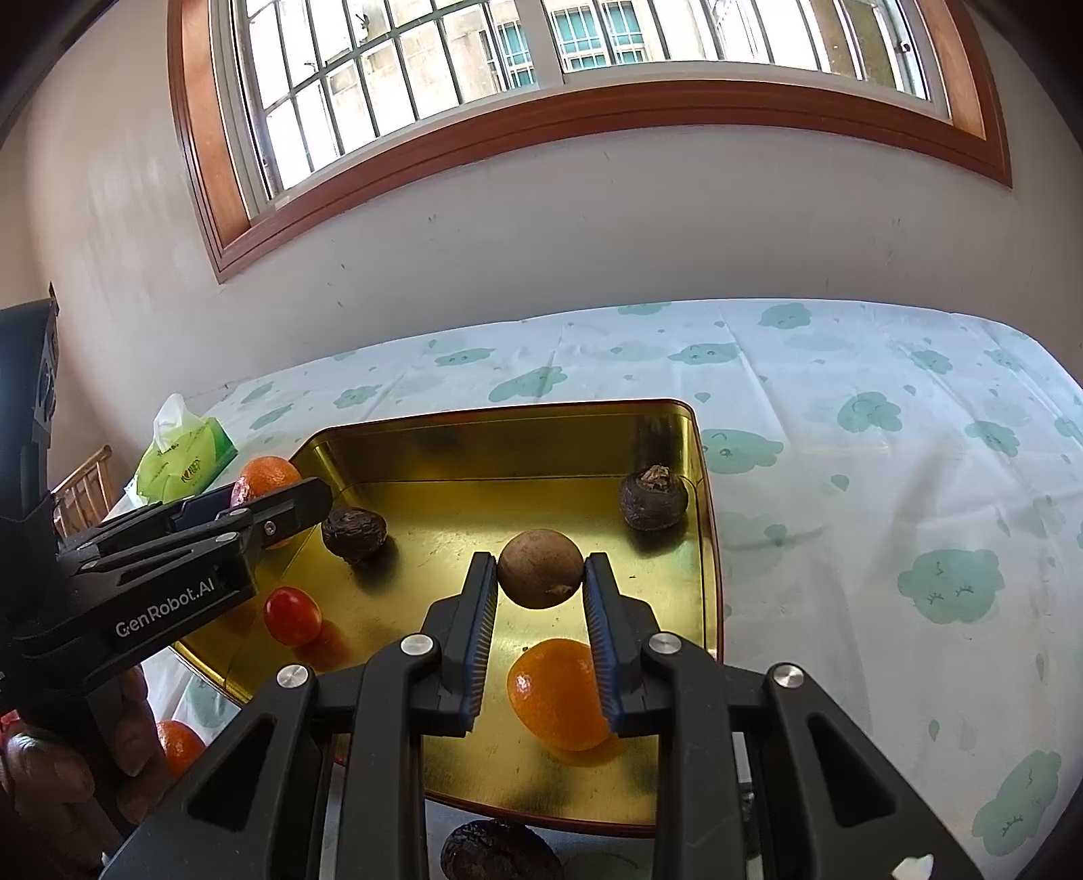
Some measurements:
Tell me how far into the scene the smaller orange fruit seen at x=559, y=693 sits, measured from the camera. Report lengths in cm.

11.5cm

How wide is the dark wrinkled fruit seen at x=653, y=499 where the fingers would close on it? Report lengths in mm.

32mm

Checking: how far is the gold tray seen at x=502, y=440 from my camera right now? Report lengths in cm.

23.1cm

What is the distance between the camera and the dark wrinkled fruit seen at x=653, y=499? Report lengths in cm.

18.6cm

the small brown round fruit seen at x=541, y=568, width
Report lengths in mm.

25mm

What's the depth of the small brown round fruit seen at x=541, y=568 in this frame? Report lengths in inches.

4.4in

